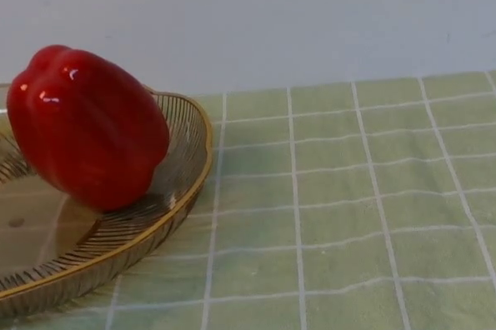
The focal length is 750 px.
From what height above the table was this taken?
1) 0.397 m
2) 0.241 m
2)
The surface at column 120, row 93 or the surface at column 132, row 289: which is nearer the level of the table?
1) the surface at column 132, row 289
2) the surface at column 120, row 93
1)
